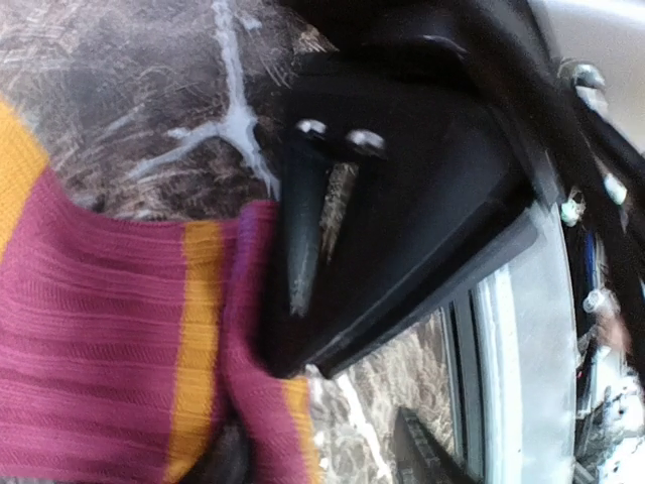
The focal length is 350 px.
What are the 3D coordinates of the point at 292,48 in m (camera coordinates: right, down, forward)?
(-0.010, -0.092, 0.146)

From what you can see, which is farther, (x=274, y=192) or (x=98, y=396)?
(x=274, y=192)

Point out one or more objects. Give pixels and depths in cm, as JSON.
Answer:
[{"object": "striped cloth", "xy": [102, 334], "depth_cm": 7.3}]

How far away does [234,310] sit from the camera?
0.09m

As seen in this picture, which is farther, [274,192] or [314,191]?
[274,192]

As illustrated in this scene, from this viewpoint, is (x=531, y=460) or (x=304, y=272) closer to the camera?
(x=304, y=272)

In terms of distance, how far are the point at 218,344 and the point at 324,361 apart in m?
0.03

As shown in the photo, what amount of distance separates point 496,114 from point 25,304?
0.349ft

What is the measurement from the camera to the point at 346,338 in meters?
0.08

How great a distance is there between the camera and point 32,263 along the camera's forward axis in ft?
0.20

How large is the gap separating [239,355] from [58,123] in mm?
84

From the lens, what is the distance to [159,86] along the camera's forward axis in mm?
100

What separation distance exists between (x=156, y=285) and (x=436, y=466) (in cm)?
8.3

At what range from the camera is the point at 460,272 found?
0.248ft

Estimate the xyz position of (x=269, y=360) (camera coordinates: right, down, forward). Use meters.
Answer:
(-0.012, 0.031, 0.089)

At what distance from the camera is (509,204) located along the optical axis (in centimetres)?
7.1

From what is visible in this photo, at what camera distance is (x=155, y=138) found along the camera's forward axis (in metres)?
0.10

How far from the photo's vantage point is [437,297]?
0.08m
